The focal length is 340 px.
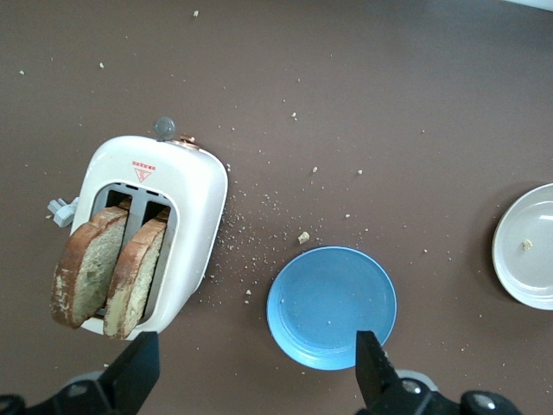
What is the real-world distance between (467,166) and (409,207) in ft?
0.352

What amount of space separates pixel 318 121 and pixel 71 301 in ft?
1.244

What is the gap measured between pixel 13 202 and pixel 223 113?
1.131ft

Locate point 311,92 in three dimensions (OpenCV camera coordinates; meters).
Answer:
(0.047, -0.174, 0.489)

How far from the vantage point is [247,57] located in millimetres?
481

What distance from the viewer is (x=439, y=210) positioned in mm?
514

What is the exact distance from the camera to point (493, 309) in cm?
53.6

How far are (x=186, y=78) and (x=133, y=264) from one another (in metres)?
0.310

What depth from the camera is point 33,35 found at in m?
0.471

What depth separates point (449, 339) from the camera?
0.541 metres

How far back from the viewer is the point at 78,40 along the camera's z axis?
472 mm

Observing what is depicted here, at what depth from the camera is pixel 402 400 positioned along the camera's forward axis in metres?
0.097

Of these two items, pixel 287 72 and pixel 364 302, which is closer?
pixel 287 72

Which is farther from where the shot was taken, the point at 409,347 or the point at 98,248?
the point at 409,347

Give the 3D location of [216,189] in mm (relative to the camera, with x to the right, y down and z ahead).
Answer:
(-78, -27, 414)

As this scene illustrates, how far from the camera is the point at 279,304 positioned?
0.521 m

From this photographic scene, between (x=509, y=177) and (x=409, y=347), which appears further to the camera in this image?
(x=409, y=347)

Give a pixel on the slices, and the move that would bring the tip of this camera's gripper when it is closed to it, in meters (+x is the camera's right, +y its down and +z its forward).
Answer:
(87, 277), offset (-0.166, -0.002, 0.141)
